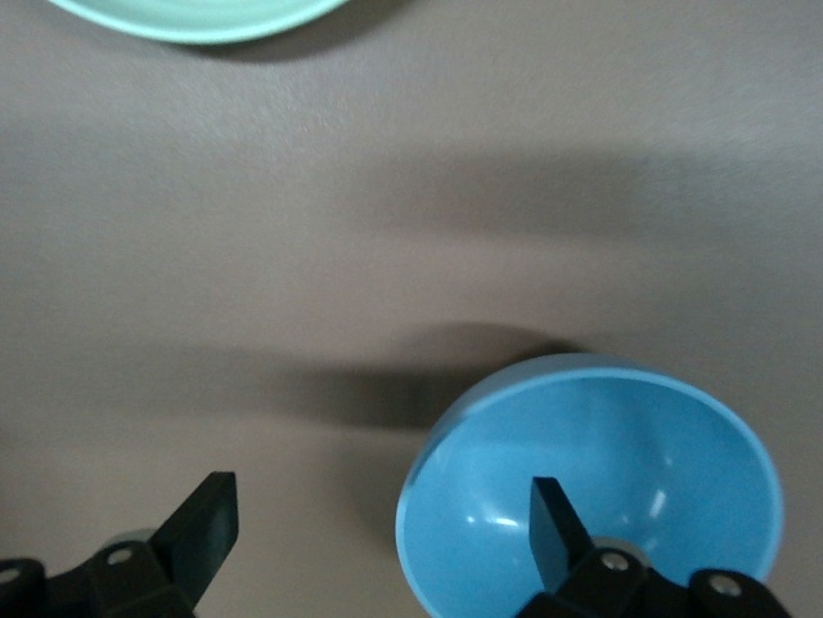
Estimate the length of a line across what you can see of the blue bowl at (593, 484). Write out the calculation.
Real size: about 13.0 cm
Edges: (398, 505), (767, 453)
Size in the image = sqrt((767 - 398)^2 + (505 - 453)^2) = 373 px
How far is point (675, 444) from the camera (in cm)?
19.6
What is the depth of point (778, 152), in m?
0.187
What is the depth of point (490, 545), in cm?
21.2
